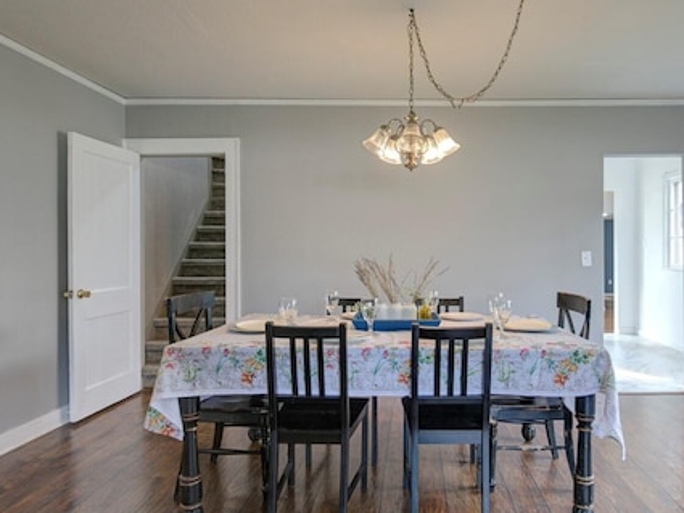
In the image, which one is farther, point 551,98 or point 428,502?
point 551,98

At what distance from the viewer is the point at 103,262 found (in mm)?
4272

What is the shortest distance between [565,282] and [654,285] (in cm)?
300

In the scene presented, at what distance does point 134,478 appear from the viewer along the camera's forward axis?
3.02 meters

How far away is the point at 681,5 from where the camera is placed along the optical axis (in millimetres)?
2648

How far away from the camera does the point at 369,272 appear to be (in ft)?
15.2

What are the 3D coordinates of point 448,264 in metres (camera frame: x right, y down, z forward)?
(0.94, 0.07, 4.57)

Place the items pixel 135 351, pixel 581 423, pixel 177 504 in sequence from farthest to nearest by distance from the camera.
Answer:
pixel 135 351 > pixel 177 504 > pixel 581 423

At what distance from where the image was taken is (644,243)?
6.79 m

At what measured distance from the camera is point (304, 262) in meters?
4.73

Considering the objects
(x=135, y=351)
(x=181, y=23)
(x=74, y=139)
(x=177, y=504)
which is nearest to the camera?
(x=177, y=504)

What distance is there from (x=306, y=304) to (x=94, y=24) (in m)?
2.55

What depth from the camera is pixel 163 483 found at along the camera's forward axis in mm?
2945

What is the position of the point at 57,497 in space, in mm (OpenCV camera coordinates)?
(-1401, 1204, 2828)

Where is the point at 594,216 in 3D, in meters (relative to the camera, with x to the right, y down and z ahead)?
(2.21, -0.35, 4.40)

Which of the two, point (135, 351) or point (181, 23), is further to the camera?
point (135, 351)

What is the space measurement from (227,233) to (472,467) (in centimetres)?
289

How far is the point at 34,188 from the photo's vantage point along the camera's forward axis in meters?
3.77

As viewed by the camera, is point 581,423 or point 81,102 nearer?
point 581,423

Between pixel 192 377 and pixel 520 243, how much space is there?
311 centimetres

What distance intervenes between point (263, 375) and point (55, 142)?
2.64 m

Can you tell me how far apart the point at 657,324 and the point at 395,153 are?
17.4ft

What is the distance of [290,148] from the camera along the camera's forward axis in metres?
4.73
